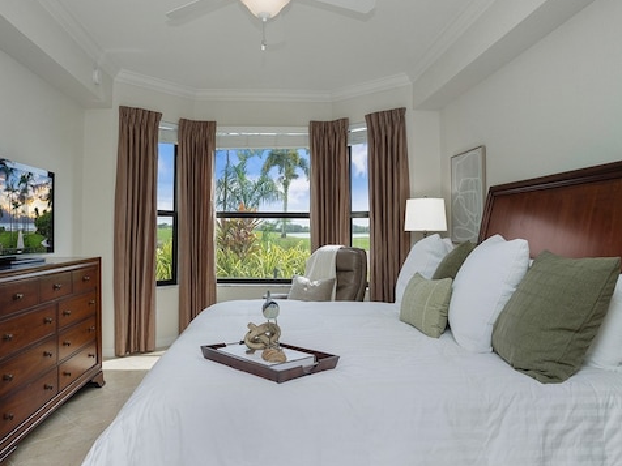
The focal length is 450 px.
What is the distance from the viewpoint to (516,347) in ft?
5.46

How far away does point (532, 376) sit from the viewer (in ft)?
5.19

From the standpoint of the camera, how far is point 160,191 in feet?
15.1

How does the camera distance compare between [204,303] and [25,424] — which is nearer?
[25,424]

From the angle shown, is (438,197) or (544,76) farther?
(438,197)

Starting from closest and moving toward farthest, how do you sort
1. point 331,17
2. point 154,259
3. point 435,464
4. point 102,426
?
point 435,464, point 102,426, point 331,17, point 154,259

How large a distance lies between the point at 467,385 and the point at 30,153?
3.26 meters

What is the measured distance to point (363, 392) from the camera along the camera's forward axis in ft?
4.72

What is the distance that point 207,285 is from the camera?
4.57m

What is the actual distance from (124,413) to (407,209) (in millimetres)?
3224

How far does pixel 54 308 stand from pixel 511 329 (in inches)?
95.6

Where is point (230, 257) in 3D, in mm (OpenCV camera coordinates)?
(-896, 273, 4941)

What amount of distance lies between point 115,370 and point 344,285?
208 centimetres

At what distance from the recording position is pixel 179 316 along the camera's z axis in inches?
179

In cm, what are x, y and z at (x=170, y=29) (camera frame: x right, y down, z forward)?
(-106, -153, 329)

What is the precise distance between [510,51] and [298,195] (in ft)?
8.31

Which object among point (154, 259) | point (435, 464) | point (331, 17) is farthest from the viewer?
point (154, 259)

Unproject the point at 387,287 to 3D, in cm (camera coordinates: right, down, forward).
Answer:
(73, 53, 451)

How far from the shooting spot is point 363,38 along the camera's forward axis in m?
3.60

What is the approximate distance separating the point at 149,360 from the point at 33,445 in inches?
63.4

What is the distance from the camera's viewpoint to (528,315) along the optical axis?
1.70m

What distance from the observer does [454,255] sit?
267cm

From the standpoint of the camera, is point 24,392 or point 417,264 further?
point 417,264
